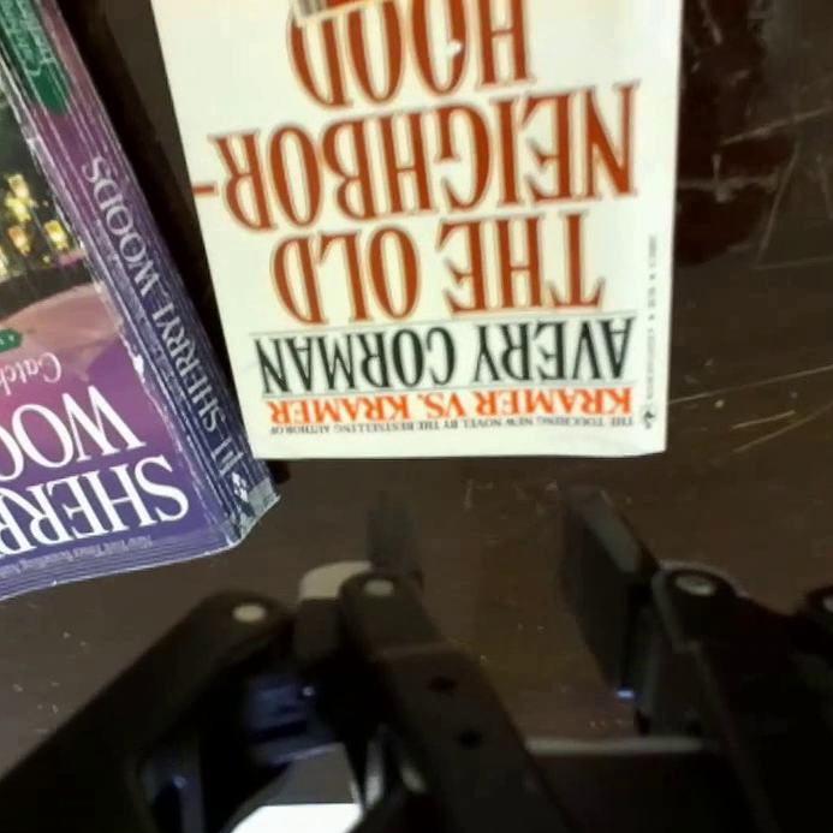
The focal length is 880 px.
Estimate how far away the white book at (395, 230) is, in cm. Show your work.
Physical span ≈ 10.9 cm
Opposite edges: (200, 230), (672, 230)
Apparent span = 672 − 200 = 472 px
Distance = focal length × physical span ÷ apparent span = 880 × 10.9 ÷ 472 = 20.3 cm
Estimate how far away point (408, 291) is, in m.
0.209
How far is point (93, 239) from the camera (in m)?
0.214
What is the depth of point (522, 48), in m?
0.185
